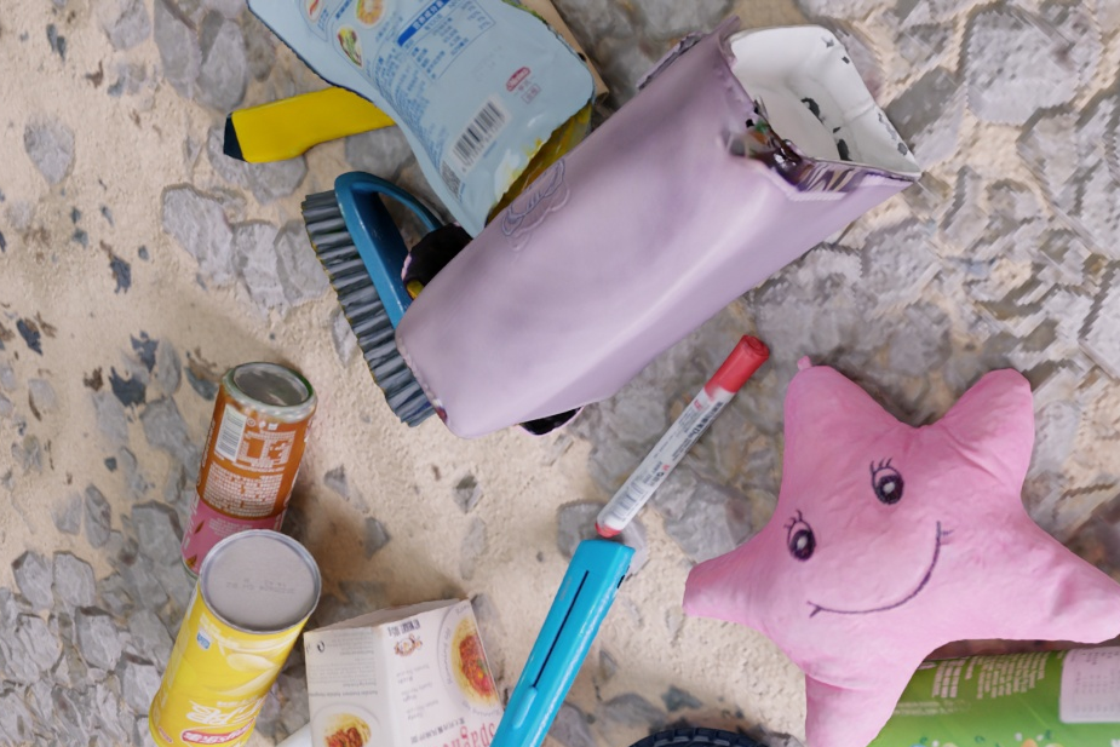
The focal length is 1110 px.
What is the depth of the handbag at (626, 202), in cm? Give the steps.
Edges: (417, 381), (857, 69)
Physical size across the view ≈ 23.5 cm
Size in pixels = √((857 − 417)² + (381 − 69)²) = 539 px
Depth = focal length × physical size / size in pixels = 1110 × 23.5 / 539 = 48.4 cm
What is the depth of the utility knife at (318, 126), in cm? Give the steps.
Edges: (222, 149), (381, 109)
Physical size across the view ≈ 9.2 cm
Size in pixels = √((381 − 222)² + (149 − 109)²) = 164 px
Depth = focal length × physical size / size in pixels = 1110 × 9.2 / 164 = 62.3 cm
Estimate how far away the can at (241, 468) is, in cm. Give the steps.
Edges: (248, 363), (194, 575)
Physical size across the view ≈ 13.9 cm
Size in pixels = √((248 − 194)² + (575 − 363)²) = 219 px
Depth = focal length × physical size / size in pixels = 1110 × 13.9 / 219 = 70.5 cm
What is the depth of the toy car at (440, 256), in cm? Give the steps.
Edges: (422, 237), (544, 434)
Physical size across the view ≈ 12.3 cm
Size in pixels = √((544 − 422)² + (434 − 237)²) = 232 px
Depth = focal length × physical size / size in pixels = 1110 × 12.3 / 232 = 58.8 cm
